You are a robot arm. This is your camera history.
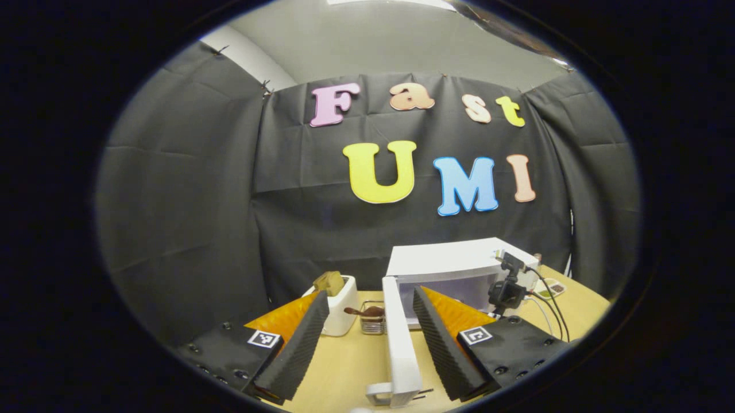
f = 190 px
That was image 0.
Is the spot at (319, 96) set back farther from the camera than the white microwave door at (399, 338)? yes
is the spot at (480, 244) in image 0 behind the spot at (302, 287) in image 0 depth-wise no
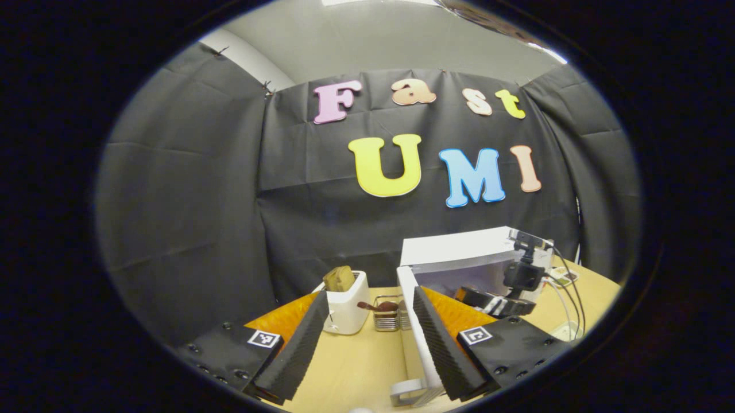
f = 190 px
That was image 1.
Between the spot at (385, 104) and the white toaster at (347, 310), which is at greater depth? the spot at (385, 104)
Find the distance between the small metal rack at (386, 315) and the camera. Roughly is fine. 447 millimeters
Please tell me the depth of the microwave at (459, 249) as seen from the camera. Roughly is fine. 445 millimeters
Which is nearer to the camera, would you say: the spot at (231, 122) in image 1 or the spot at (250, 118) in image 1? the spot at (231, 122) in image 1
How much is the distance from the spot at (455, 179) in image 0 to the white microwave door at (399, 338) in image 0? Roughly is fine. 800 millimeters
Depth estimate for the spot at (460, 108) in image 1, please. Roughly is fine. 794 millimeters
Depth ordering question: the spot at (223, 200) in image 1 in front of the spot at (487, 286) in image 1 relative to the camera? no
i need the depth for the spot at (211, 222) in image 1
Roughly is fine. 528 millimeters
